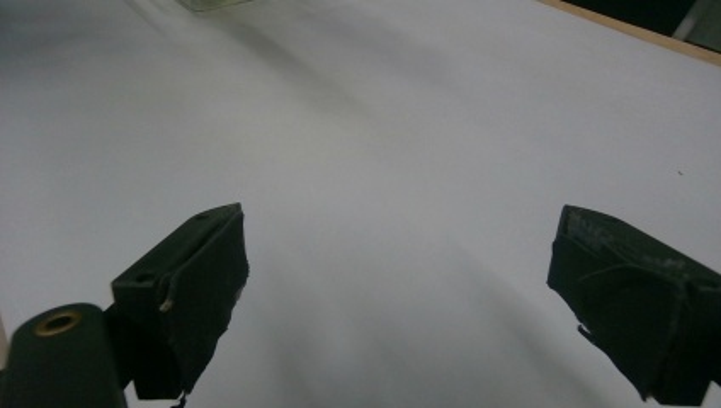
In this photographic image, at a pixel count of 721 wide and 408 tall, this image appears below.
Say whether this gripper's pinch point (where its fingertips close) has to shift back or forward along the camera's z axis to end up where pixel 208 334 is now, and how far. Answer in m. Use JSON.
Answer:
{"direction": "back", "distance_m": 0.037}

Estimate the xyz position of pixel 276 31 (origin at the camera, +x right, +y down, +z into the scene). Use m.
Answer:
(-0.073, -0.150, 0.320)

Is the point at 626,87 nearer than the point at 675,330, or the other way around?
the point at 675,330

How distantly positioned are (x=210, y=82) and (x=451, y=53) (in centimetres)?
19.2

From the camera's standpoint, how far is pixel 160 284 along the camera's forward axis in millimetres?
62

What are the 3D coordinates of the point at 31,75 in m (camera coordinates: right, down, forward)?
(-0.232, -0.090, 0.259)

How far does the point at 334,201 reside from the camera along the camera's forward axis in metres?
0.192

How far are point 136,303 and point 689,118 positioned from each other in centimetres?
33.4

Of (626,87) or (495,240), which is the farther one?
(626,87)

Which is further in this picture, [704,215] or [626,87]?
[626,87]

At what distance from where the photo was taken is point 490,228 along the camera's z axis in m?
0.184

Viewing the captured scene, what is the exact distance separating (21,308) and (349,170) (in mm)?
156

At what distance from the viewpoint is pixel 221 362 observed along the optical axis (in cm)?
13.7

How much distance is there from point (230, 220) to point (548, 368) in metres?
0.130

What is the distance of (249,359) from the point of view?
0.138m

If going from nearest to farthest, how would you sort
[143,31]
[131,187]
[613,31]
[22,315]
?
[22,315], [131,187], [143,31], [613,31]

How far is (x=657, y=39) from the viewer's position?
332mm

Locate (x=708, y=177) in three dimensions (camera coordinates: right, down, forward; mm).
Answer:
(203, -15, 214)

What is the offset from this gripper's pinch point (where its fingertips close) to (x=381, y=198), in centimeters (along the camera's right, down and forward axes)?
(0.3, -0.9, 8.3)

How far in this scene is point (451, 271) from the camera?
167 millimetres

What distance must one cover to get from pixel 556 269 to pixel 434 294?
0.245 feet

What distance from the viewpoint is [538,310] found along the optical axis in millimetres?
156

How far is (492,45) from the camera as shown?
1.044 feet

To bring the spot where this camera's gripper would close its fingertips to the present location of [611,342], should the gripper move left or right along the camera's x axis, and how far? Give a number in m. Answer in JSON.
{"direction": "right", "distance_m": 0.043}

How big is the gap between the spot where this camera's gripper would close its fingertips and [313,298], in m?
0.062

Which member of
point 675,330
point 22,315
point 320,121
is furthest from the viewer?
point 320,121

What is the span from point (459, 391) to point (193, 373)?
3.92 inches
